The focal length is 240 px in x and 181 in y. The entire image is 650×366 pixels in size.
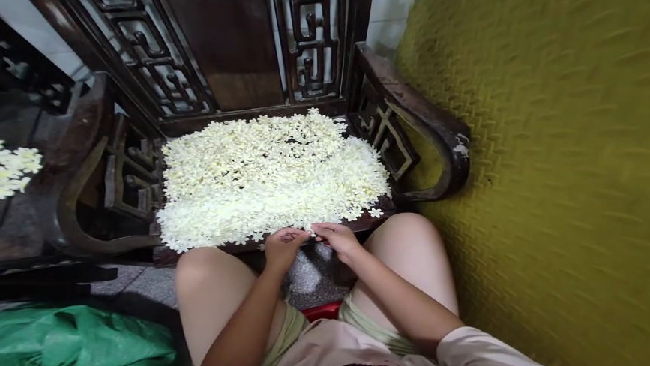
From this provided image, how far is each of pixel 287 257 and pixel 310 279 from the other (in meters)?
0.475

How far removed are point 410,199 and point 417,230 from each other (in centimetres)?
19.1

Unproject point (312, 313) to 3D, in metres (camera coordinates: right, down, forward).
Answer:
(-0.025, 0.361, 0.439)

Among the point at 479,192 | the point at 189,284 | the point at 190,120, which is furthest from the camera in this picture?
the point at 190,120

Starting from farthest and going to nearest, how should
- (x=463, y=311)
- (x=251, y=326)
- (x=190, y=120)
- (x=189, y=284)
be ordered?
(x=190, y=120), (x=463, y=311), (x=189, y=284), (x=251, y=326)

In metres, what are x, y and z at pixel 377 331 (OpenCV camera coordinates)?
(0.083, 0.306, 0.327)

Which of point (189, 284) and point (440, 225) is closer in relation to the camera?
point (189, 284)

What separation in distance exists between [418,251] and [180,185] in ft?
1.886

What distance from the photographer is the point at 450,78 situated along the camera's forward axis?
0.460 m

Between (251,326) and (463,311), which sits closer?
(251,326)

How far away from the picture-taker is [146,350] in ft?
1.205

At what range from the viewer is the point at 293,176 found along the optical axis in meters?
0.602

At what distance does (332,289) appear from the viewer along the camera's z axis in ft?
2.454

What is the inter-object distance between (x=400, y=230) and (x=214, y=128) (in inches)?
22.69

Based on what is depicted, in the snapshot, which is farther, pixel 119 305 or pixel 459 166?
pixel 119 305

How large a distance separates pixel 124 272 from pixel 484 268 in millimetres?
1088

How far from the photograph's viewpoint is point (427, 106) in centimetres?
46.4

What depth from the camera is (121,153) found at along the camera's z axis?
47.8 centimetres

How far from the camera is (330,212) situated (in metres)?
0.539

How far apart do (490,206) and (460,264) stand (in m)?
0.173

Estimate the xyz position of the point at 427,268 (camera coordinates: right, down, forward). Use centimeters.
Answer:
(17.2, 18.9, 37.8)

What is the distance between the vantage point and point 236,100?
668 millimetres

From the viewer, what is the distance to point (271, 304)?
324mm
